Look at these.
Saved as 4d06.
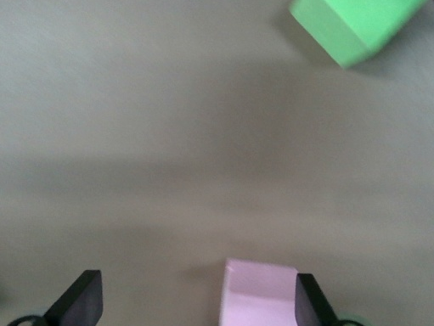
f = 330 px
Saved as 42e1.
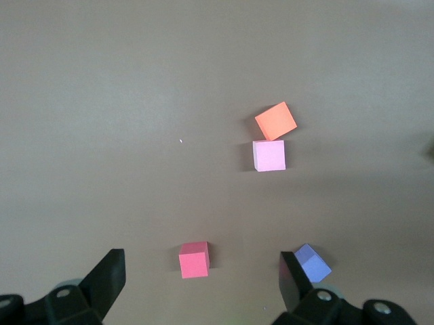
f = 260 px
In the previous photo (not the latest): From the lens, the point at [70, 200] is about twenty-eight centimetres away.
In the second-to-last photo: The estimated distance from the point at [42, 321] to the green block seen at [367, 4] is twenty-three centimetres.
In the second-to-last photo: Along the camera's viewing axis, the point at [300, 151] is twenty-seven centimetres out.
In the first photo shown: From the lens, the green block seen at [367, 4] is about twenty centimetres away.
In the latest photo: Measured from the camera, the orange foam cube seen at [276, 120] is fifty-five centimetres away.
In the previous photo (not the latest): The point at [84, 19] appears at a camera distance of twenty-six centimetres.
